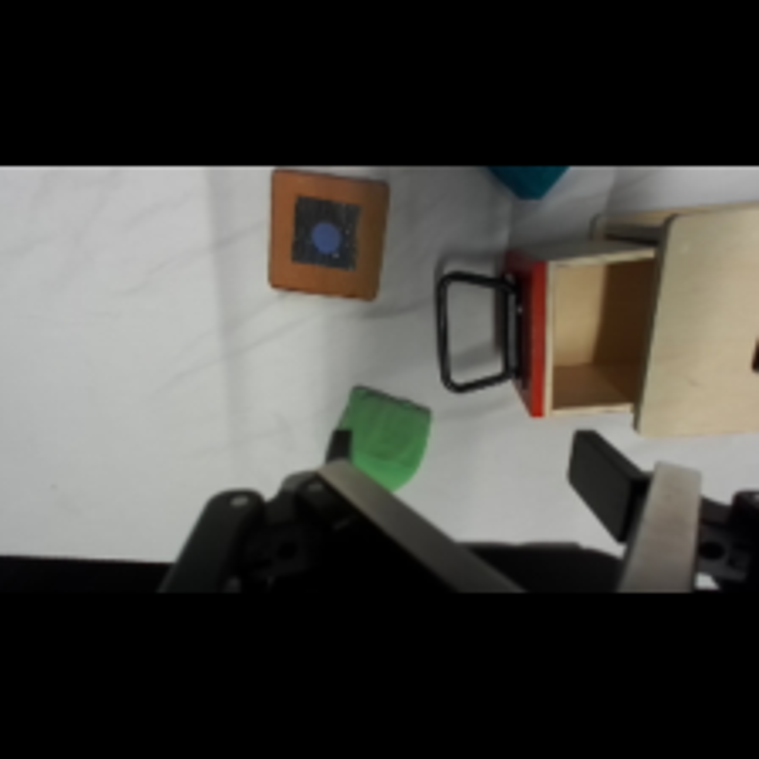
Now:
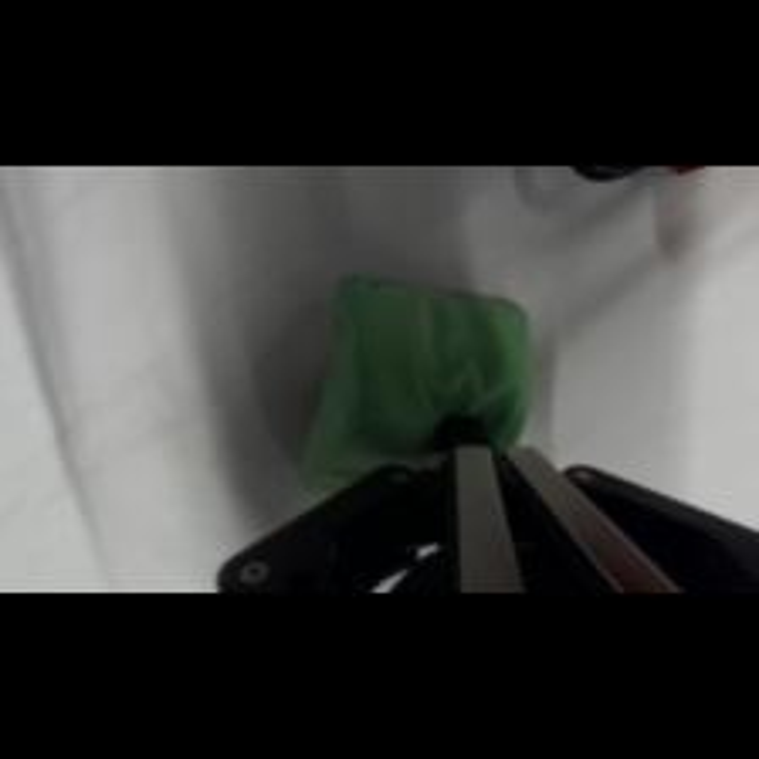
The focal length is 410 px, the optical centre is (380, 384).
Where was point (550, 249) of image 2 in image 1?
[445, 393]
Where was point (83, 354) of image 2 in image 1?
[247, 400]
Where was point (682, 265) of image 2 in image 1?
[507, 410]
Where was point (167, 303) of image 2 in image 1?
[282, 388]
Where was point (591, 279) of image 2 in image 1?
[462, 408]
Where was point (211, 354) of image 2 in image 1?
[295, 409]
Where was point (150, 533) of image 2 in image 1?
[257, 470]
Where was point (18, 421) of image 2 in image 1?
[218, 419]
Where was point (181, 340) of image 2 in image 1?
[285, 402]
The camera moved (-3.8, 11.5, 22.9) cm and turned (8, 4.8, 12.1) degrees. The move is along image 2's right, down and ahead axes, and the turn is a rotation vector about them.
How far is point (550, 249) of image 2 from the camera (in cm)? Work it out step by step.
Match in image 1: (445, 393)
Lens distortion: small
With the camera's turn undone = (445, 393) rotated by (-8, -4.8, -12.1) degrees = (417, 440)
Shift in y = 440 - 249 = 191 px
Pixels from centre = 440 - 384 = 56 px
Depth = (focal length × move down - pixels from centre × move ahead) / shift = (410 × 11.5 - 56 × 22.9) / 191 = (4715 - 1282.4) / 191 = 3432.6 / 191 = 18.0 cm
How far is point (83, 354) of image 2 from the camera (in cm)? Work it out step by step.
Match in image 1: (247, 400)
Lens distortion: small
With the camera's turn undone = (247, 400) rotated by (-8, -4.8, -12.1) degrees = (218, 492)
Shift in y = 492 - 354 = 138 px
Pixels from centre = 492 - 384 = 108 px
Depth = (focal length × move down - pixels from centre × move ahead) / shift = (410 × 11.5 - 108 × 22.9) / 138 = (4715 - 2473.2) / 138 = 2241.8 / 138 = 16.2 cm
